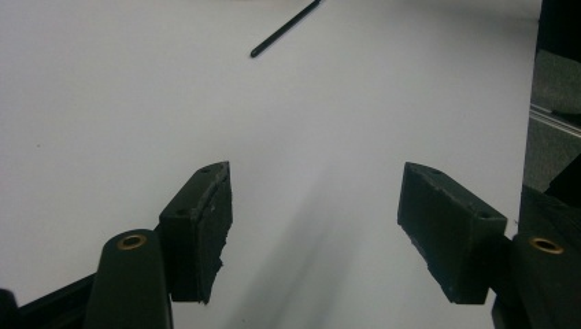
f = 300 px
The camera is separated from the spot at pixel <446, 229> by 3.1 in.
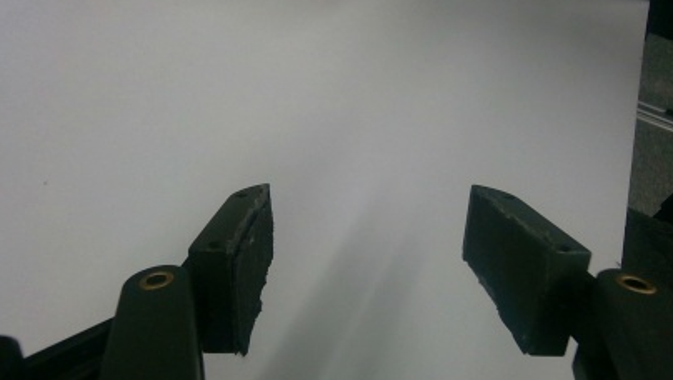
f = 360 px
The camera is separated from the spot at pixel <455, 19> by 11.9 in.
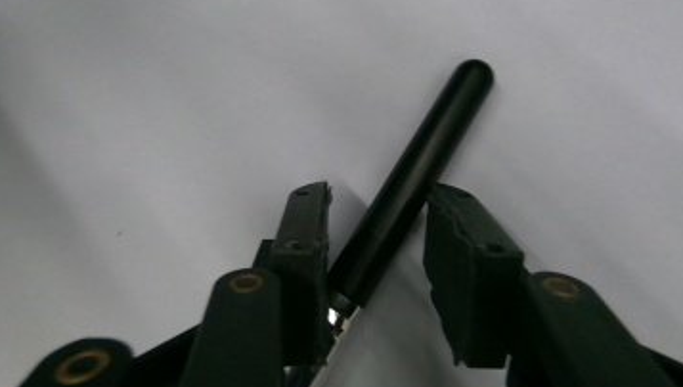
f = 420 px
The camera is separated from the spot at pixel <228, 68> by 5.1 in.
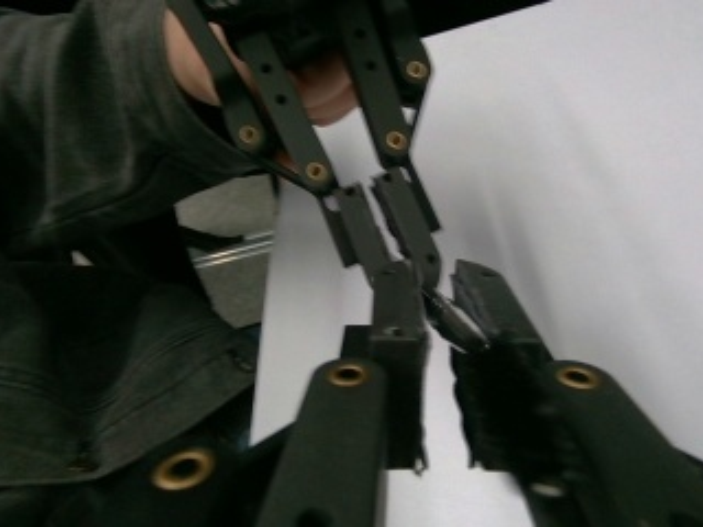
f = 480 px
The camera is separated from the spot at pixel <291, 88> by 6.0 in.
